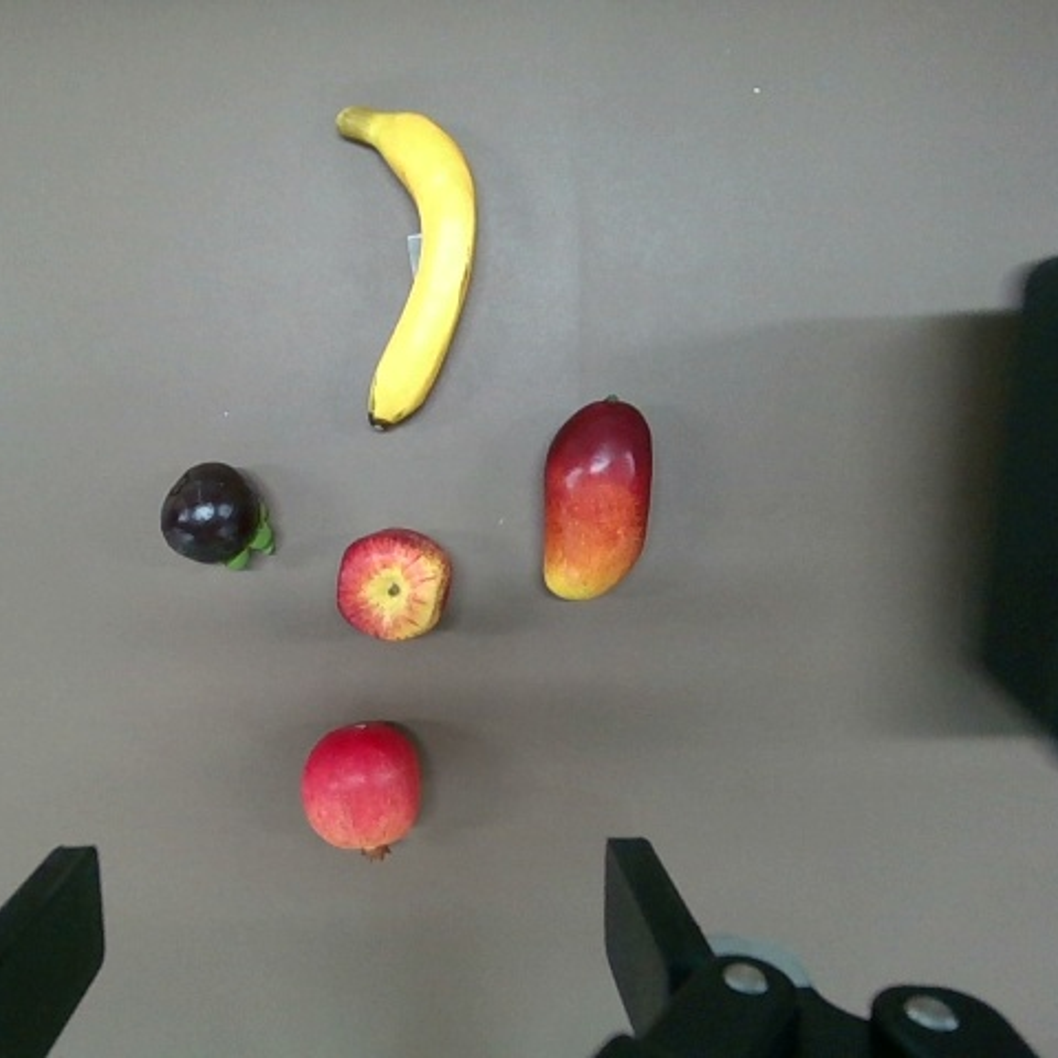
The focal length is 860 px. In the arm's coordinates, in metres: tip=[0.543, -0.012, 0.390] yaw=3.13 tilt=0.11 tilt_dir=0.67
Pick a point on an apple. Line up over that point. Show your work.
Apple: pixel (391, 585)
Where the gripper would land: (450, 537)
Error right in the image ≈ -0.033 m
Error up in the image ≈ -0.018 m
Image right, in the arm's axes = (cos(yaw), sin(yaw)) = (cos(3.13), sin(3.13)) = (-1.000, 0.012)
Image up, in the arm's axes = (-sin(yaw), cos(yaw)) = (-0.012, -1.000)
Move = error right × image right + error up × image up = -0.033 × (-1.000, 0.012) + (-0.018) × (-0.012, -1.000) = (0.033, 0.018) m
Goal = tip + move = (0.543, -0.012) + (0.033, 0.018) = (0.576, 0.006) m
Distance to move = √(0.033² + 0.018²) = 0.038 m
Already lined up (within 0.02 m)? 0.038 ≥ 0.02, so no
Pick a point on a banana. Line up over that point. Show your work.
Banana: pixel (428, 258)
Where the gripper would land: (450, 537)
Error right in the image ≈ -0.010 m
Error up in the image ≈ 0.170 m
Image right, in the arm's axes = (cos(yaw), sin(yaw)) = (cos(3.13), sin(3.13)) = (-1.000, 0.012)
Image up, in the arm's axes = (-sin(yaw), cos(yaw)) = (-0.012, -1.000)
Move = error right × image right + error up × image up = -0.010 × (-1.000, 0.012) + 0.170 × (-0.012, -1.000) = (0.008, -0.170) m
Goal = tip + move = (0.543, -0.012) + (0.008, -0.170) = (0.551, -0.182) m
Distance to move = √(0.008² + (-0.170)²) = 0.170 m
Already lined up (within 0.02 m)? 0.170 ≥ 0.02, so no
